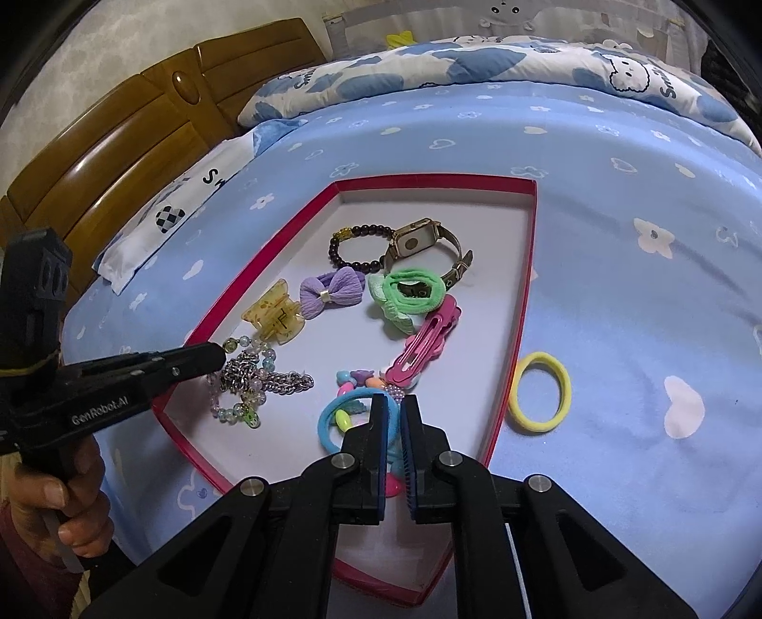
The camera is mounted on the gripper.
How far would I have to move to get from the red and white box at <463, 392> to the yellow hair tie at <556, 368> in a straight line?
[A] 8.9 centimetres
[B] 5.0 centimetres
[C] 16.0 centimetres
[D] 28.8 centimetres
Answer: B
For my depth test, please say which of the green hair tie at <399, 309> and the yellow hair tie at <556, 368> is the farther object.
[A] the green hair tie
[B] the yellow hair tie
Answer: A
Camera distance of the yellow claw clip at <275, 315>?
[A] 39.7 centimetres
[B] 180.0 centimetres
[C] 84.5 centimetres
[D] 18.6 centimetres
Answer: D
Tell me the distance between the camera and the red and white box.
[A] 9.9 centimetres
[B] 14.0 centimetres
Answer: B
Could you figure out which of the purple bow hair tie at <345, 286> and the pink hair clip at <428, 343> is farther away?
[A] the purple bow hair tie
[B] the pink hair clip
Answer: A
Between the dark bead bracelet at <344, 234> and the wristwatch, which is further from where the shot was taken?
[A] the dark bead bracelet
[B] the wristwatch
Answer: A
